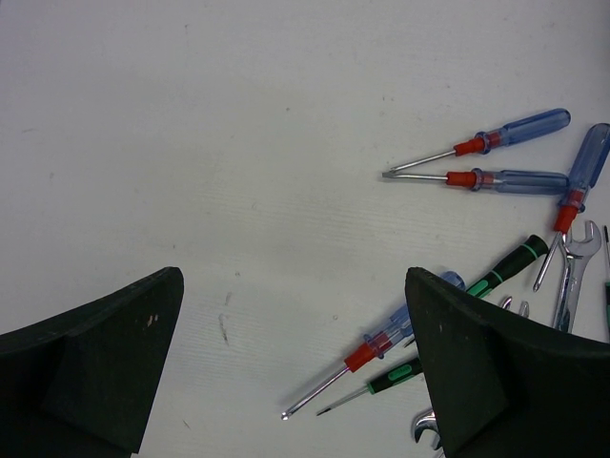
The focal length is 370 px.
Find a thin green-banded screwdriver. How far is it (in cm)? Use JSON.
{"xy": [405, 371], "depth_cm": 30.6}
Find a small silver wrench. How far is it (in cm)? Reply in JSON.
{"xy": [577, 252], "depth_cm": 32.1}
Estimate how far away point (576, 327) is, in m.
0.317
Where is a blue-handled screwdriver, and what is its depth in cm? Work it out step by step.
Position in the image: (545, 123)
Edge pixels: (391, 172), (569, 115)
Size in the image = sqrt((569 - 391)**2 + (172 - 115)**2) = 187 px
Real size ~ 16.0 cm
Depth = focal length * real size / size in the image = 370 * 16.0 / 187 = 31.7 cm
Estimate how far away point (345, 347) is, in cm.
31.9
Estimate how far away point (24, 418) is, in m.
0.068
